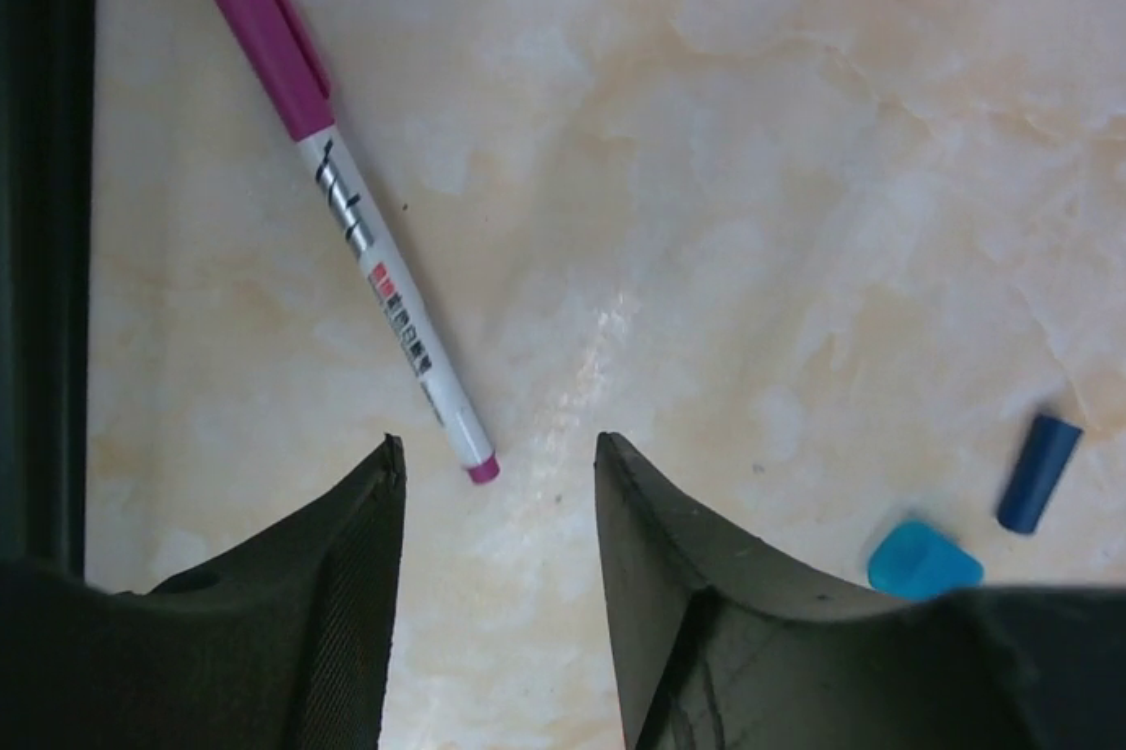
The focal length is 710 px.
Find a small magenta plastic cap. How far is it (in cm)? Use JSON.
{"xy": [481, 473], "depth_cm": 19.5}
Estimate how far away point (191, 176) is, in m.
0.165
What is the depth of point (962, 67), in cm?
18.7
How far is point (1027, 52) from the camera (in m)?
0.189
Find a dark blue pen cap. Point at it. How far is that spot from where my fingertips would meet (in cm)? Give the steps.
Where the fingertips would meet: at (505, 450), depth ≈ 14.9 cm
Dark blue pen cap: at (1053, 436), depth ≈ 22.4 cm
Forward = object depth − fingertip depth = 22.4 − 14.9 = 7.5 cm
Right of the fingertips ≈ 17.6 cm
Down from the fingertips ≈ 0.6 cm
Distance = √(forward² + right² + down²) = √(7.5² + 17.6² + 0.6²) = 19.1 cm
